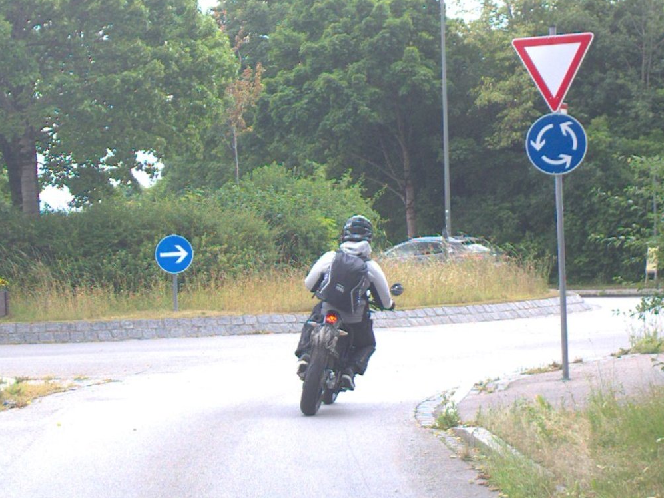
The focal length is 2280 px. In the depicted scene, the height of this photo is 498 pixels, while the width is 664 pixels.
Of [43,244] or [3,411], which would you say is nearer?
[3,411]

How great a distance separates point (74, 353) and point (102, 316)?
3.10 meters

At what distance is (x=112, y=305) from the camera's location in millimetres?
36094

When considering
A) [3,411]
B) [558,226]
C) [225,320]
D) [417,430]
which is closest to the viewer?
[417,430]

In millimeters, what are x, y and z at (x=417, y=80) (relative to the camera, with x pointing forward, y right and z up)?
(64630, 2424, 4736)

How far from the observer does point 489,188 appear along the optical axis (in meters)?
67.6

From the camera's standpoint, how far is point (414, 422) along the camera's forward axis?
1913 centimetres

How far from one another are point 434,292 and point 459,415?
17393 mm

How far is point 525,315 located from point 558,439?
857 inches

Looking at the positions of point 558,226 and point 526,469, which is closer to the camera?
point 526,469

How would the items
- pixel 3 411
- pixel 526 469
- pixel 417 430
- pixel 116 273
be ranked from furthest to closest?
pixel 116 273
pixel 3 411
pixel 417 430
pixel 526 469

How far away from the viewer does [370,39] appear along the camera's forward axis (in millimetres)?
65583

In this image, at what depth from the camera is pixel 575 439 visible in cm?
1653

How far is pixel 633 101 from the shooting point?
65.2 m

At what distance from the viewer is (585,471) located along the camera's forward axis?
1436cm

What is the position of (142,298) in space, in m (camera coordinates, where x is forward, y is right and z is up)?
(37.34, -3.11, -0.81)

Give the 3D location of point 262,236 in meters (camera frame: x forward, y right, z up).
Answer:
(39.13, -1.19, 0.21)

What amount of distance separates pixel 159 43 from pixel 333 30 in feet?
100

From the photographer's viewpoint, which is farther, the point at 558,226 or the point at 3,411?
the point at 558,226

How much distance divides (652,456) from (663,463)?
0.28 m

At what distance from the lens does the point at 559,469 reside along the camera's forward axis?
44.6 feet

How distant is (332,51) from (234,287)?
30.3 meters

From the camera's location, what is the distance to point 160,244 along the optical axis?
38.5 meters
